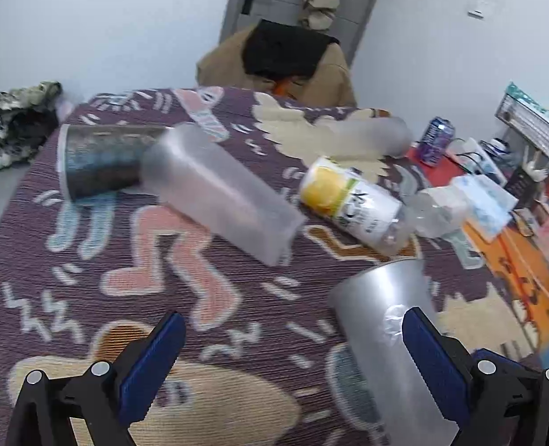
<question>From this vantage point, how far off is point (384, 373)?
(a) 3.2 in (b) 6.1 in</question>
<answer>b</answer>
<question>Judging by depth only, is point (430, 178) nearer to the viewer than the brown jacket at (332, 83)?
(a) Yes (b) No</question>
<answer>a</answer>
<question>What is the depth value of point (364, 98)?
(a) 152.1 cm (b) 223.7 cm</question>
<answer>a</answer>
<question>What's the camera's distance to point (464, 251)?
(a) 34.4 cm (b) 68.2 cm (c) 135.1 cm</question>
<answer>a</answer>
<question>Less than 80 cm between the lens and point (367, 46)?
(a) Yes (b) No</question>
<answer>b</answer>
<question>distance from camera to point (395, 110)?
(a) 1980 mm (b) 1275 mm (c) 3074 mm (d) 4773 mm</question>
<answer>b</answer>
